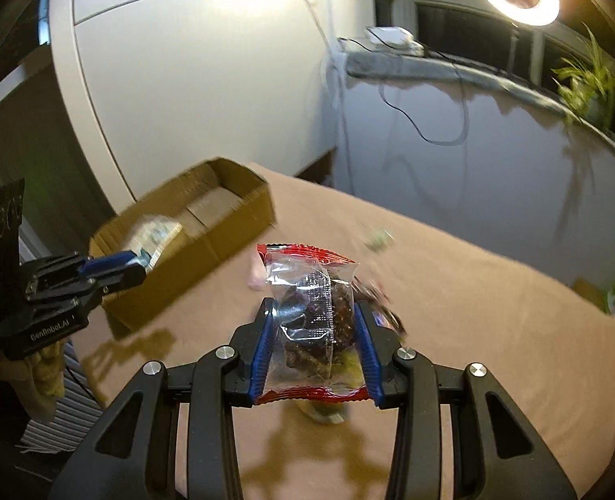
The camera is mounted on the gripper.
Q: Answer this for the image: point x=213, y=107 closer to the camera than point x=283, y=344?
A: no
Q: Answer this for the image: point x=375, y=37 closer to the camera than point x=143, y=105?
A: no
Q: Answer this for the image: point x=128, y=224 closer to the camera than point x=438, y=227?
A: yes
Q: How much distance separates the camera from point x=485, y=213?
A: 589 mm
Q: I need the actual distance from point x=213, y=107 to point x=375, y=37, not the on-screen one.
A: 482 mm
Q: Measure the straight-line distance from point x=485, y=213 to point x=128, y=224.
A: 862 mm
Q: how far point x=438, y=227 from point x=143, y=105
A: 846 mm
